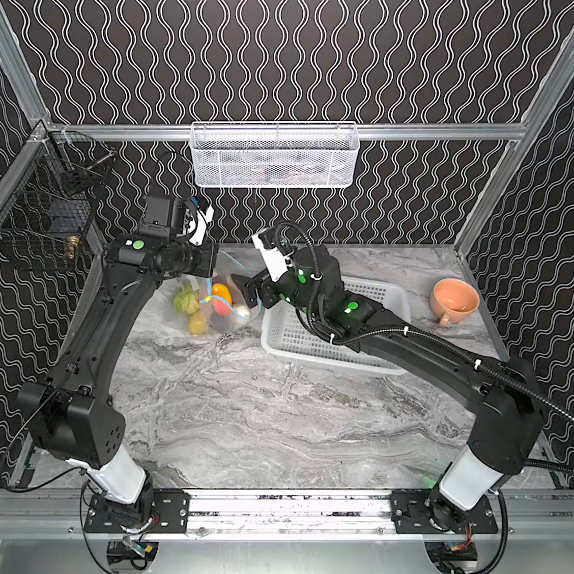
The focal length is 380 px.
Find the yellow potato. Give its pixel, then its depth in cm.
(200, 322), 96.6 cm
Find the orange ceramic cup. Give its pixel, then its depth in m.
(451, 299), 1.065 m
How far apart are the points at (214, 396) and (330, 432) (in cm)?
28.4
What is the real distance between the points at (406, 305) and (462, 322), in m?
0.209
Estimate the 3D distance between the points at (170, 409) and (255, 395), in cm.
20.2
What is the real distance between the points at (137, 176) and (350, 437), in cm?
88.5
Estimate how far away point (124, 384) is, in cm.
93.4
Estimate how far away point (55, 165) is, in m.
0.963
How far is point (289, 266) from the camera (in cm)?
59.2
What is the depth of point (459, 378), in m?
0.480
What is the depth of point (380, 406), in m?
0.902
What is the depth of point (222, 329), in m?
0.956
